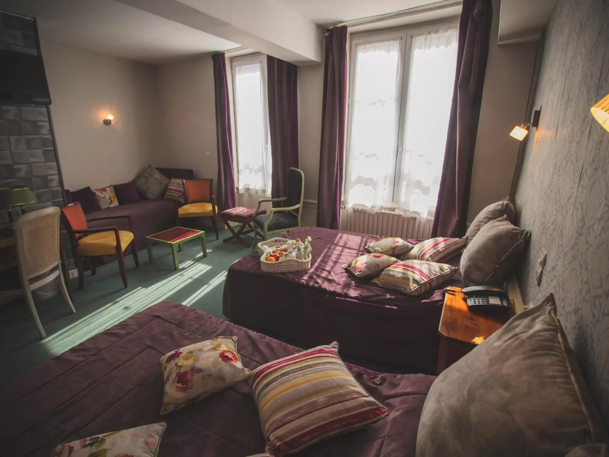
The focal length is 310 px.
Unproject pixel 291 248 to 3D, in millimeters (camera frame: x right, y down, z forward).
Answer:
(-113, 174, 2697)

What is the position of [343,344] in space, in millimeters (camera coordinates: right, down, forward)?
(273, 812, 2213)

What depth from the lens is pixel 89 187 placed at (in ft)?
14.4

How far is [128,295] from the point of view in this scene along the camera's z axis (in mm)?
3163

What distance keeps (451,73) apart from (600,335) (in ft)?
10.1

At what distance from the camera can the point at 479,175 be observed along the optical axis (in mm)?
3284

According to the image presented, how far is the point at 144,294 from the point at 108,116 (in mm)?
3118

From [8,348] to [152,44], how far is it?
12.4 feet

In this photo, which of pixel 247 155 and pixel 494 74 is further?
pixel 247 155

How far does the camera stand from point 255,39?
2.96m

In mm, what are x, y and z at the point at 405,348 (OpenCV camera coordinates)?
(662, 783, 2061)

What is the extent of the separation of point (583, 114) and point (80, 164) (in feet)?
17.6

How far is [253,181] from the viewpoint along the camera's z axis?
494cm

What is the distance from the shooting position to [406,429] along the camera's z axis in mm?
1100

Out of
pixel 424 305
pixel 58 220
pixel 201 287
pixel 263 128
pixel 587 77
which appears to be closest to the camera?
pixel 587 77

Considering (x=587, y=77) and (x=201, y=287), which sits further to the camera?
(x=201, y=287)

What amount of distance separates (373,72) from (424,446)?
11.9ft

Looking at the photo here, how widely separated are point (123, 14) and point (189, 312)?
3107 millimetres

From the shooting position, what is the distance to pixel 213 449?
1.07 metres

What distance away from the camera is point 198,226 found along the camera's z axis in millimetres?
5452

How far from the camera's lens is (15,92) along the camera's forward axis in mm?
2893

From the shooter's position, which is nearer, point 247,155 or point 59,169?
point 59,169

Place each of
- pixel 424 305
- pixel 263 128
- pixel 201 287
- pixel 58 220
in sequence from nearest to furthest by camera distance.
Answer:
pixel 424 305 < pixel 58 220 < pixel 201 287 < pixel 263 128
